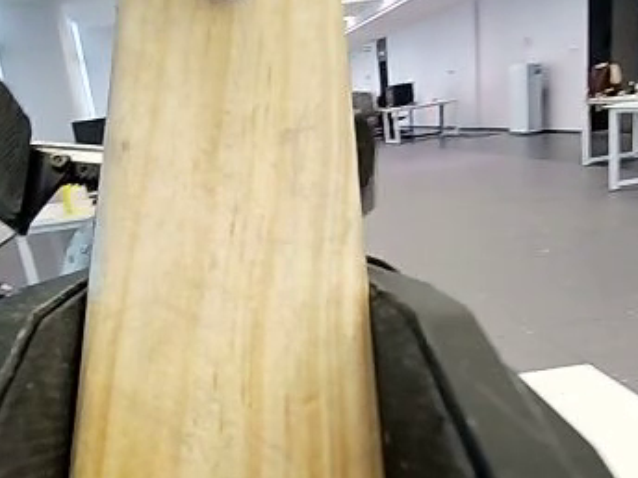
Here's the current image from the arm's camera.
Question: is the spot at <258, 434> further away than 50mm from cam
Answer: yes

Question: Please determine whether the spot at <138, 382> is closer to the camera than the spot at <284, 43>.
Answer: yes

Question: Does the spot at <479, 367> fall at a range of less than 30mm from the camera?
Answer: no

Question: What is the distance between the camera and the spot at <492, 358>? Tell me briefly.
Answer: Around 68mm.

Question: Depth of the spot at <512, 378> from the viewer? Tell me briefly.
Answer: The depth is 66mm.

